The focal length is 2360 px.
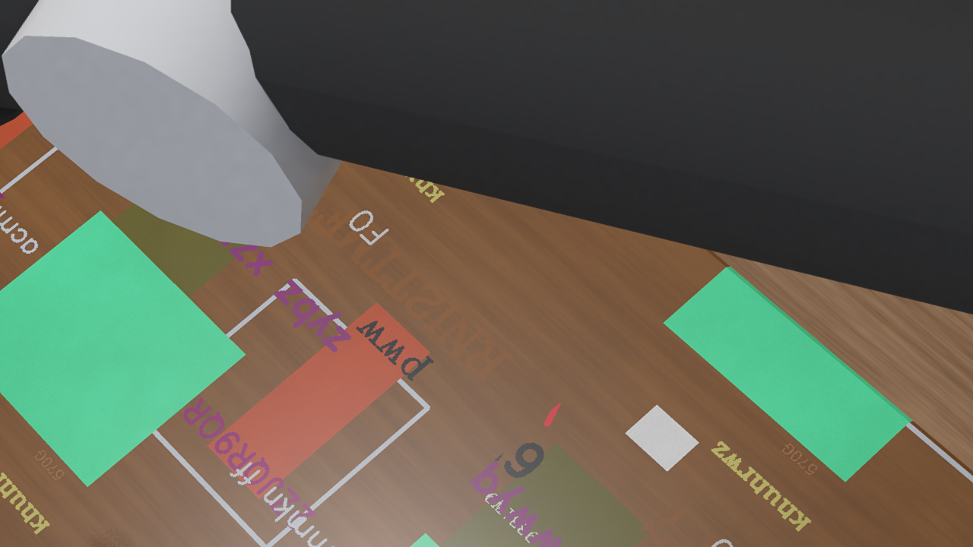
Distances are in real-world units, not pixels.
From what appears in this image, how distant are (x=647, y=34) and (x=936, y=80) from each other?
6.0 centimetres

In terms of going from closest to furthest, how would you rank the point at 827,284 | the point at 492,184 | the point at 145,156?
the point at 492,184 → the point at 145,156 → the point at 827,284

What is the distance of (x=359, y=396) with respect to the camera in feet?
2.822

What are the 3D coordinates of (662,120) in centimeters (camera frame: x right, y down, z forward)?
(3.1, -2.7, 41.4)

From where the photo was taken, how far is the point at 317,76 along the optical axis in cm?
47.5

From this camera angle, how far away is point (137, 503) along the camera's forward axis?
0.850m

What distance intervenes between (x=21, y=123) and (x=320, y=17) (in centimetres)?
49.1

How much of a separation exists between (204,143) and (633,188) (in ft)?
0.378

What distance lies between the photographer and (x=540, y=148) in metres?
0.438

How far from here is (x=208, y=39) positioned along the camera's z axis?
487 mm

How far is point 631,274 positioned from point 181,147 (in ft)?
1.254

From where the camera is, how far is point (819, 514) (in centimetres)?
81.5

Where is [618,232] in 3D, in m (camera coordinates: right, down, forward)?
(0.049, -0.015, 0.881)

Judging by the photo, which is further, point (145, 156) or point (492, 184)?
point (145, 156)

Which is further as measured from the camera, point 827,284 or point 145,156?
point 827,284

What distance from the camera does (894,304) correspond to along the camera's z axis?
1637 millimetres

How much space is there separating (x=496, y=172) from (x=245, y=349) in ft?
1.429

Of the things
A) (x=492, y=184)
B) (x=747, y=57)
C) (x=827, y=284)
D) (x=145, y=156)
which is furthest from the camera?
(x=827, y=284)

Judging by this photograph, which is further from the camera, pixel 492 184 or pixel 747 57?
pixel 492 184

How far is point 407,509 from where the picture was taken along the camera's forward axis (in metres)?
0.836

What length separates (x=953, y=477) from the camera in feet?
2.677

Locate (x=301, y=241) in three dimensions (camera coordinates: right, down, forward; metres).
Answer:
(-0.070, -0.012, 0.896)

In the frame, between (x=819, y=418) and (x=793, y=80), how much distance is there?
45.1cm
